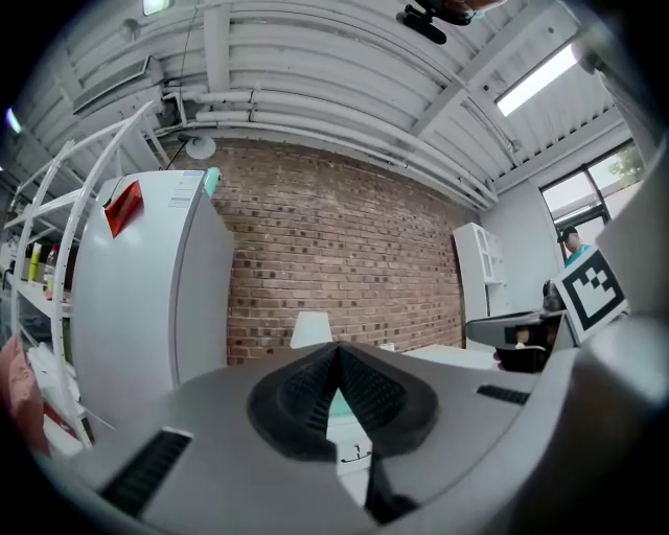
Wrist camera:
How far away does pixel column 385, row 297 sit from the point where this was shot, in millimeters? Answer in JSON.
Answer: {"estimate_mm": 1120}
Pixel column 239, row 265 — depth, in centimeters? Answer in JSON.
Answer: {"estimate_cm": 85}
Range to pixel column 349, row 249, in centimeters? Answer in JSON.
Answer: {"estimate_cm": 110}
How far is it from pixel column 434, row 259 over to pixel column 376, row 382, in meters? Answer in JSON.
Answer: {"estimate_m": 1.64}
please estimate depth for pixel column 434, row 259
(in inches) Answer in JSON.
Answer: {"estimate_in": 55}
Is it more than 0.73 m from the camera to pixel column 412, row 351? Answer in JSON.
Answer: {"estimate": true}
